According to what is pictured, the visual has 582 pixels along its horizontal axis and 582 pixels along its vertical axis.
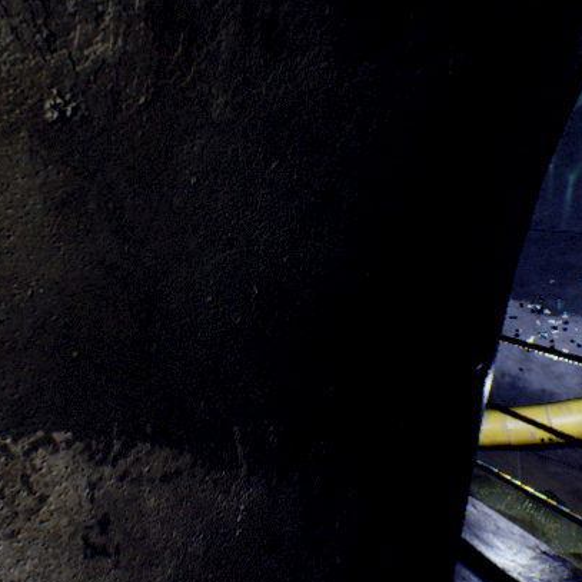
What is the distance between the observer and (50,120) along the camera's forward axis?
0.70m

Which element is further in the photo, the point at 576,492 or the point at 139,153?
the point at 576,492

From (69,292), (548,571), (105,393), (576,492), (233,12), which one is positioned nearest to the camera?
(233,12)

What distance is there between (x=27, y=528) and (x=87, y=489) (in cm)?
13

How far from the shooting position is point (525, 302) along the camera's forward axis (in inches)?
249

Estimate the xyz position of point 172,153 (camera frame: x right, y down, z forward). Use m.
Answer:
(-0.21, -0.24, 0.76)

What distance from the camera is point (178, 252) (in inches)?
31.9

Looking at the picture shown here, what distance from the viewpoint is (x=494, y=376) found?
659 cm

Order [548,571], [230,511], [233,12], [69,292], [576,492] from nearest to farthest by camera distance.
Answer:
[233,12], [69,292], [230,511], [548,571], [576,492]

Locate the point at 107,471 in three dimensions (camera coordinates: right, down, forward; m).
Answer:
(-0.35, 0.33, 0.86)

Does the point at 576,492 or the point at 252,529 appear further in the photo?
the point at 576,492

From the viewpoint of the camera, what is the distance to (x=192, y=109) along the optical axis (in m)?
0.75

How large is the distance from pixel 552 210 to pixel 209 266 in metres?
6.19

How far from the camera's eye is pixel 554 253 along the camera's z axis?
6.08m

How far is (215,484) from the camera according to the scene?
93 cm

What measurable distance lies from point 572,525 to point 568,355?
3106mm

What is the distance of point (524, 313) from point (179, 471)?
631 centimetres

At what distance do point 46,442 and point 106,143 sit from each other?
1.80 ft

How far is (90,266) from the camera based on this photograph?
77 cm

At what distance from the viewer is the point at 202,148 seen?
0.77m

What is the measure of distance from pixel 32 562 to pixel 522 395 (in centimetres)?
659

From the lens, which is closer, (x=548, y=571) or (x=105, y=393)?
(x=105, y=393)

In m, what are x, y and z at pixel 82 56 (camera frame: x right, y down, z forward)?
(-0.34, -0.38, 0.68)
